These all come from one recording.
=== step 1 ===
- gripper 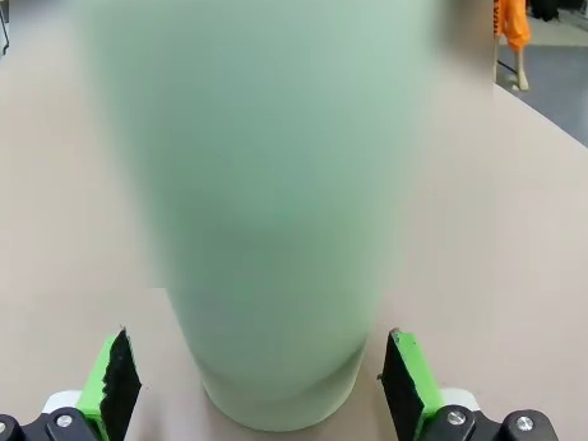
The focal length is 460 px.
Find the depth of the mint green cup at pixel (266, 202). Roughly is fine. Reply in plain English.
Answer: The estimated depth of the mint green cup at pixel (266, 202) from the camera is 86 mm.
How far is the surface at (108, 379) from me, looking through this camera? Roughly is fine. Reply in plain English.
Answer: From the viewpoint of this photo, the surface at (108, 379) is 109 mm away.
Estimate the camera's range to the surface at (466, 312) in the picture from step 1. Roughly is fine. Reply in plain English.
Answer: The surface at (466, 312) in the picture from step 1 appears at a camera distance of 210 mm.
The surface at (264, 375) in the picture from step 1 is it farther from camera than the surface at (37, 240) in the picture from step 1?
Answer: no
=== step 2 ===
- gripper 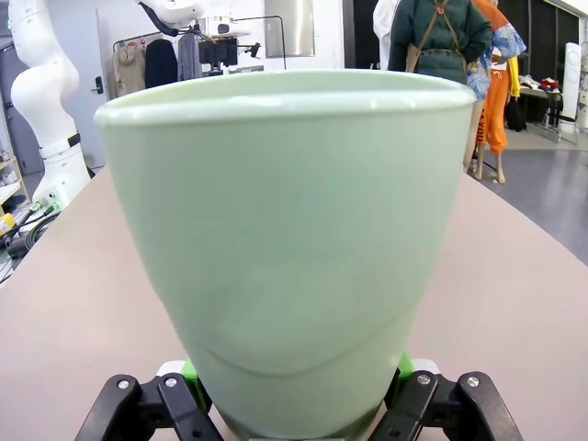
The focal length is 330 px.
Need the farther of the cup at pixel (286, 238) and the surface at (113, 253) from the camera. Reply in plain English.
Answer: Out of the cup at pixel (286, 238) and the surface at (113, 253), the one further from the camera is the surface at (113, 253).
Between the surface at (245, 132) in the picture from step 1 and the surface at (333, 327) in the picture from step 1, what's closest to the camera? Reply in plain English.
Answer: Comparing how far the surface at (245, 132) in the picture from step 1 and the surface at (333, 327) in the picture from step 1 are from the camera, the nearer is the surface at (245, 132) in the picture from step 1.
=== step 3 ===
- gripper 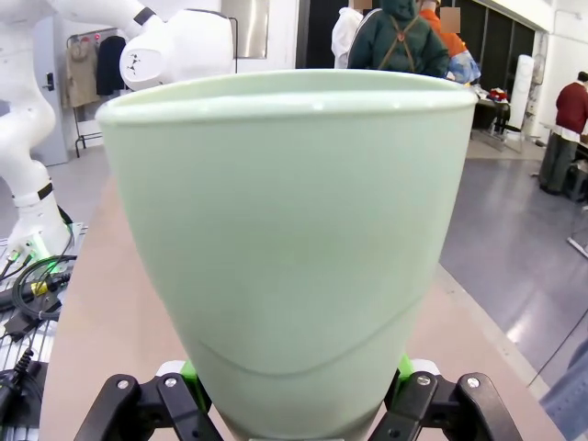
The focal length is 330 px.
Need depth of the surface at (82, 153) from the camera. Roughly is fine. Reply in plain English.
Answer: The depth of the surface at (82, 153) is 3379 mm.
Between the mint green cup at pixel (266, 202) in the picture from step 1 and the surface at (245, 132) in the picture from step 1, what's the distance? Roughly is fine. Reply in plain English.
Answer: As the crow flies, the mint green cup at pixel (266, 202) in the picture from step 1 to the surface at (245, 132) in the picture from step 1 is 15 mm.
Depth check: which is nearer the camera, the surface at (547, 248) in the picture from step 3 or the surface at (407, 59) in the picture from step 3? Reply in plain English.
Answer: Out of the surface at (547, 248) in the picture from step 3 and the surface at (407, 59) in the picture from step 3, closest to the camera is the surface at (407, 59) in the picture from step 3.
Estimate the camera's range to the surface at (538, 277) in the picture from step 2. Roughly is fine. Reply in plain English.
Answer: The surface at (538, 277) in the picture from step 2 has a depth from the camera of 232 mm.
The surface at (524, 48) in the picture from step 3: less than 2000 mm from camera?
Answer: no
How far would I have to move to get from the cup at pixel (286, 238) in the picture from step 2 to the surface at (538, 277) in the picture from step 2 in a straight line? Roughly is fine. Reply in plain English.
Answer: The vector from the cup at pixel (286, 238) in the picture from step 2 to the surface at (538, 277) in the picture from step 2 has a length of 282 mm.
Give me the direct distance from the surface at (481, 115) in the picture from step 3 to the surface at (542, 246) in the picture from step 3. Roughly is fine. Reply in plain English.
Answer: A string stretched from the surface at (481, 115) in the picture from step 3 to the surface at (542, 246) in the picture from step 3 would measure 3448 mm.
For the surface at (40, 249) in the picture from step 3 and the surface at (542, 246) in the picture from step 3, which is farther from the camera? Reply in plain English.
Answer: As for the surface at (40, 249) in the picture from step 3 and the surface at (542, 246) in the picture from step 3, the farther away is the surface at (542, 246) in the picture from step 3.
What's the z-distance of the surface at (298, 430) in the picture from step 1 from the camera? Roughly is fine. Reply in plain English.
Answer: The distance between the lens and the surface at (298, 430) in the picture from step 1 is 166 mm.
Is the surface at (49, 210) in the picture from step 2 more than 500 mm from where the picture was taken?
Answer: yes
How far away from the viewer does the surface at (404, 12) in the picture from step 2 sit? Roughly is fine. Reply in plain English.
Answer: The surface at (404, 12) in the picture from step 2 sits 1415 mm from the camera.
